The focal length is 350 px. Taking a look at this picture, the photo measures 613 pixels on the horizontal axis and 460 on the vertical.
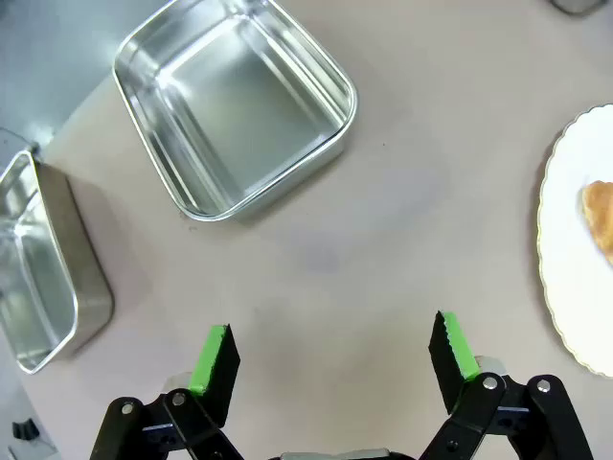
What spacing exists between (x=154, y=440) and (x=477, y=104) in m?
0.276

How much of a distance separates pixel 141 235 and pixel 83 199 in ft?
0.269

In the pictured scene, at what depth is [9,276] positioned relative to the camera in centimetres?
26.5

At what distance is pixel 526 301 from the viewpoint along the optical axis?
0.210m

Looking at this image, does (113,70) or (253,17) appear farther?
(253,17)

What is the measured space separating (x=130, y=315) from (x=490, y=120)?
1.074ft

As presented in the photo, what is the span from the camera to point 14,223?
289 millimetres

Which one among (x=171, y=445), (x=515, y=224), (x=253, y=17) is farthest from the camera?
(x=253, y=17)

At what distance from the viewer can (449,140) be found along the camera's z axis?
230mm

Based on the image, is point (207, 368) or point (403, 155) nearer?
point (207, 368)

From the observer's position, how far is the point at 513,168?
0.219 m

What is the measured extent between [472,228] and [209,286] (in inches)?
7.68

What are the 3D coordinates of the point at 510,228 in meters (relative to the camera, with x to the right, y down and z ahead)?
(0.144, -0.005, 0.217)

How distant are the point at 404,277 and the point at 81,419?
341 mm

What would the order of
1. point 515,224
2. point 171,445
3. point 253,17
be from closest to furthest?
point 171,445 < point 515,224 < point 253,17

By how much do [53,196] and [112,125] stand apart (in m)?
0.088

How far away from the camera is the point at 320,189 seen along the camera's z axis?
243mm

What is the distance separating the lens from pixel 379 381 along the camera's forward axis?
8.86 inches

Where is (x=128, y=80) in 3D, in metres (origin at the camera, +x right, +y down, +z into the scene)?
(-0.142, -0.123, 0.233)

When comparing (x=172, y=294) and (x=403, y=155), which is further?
(x=172, y=294)

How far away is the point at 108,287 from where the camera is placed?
0.269m

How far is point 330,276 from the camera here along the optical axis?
0.778ft

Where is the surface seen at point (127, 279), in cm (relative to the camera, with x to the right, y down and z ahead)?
(-15.1, 3.7, 26.6)
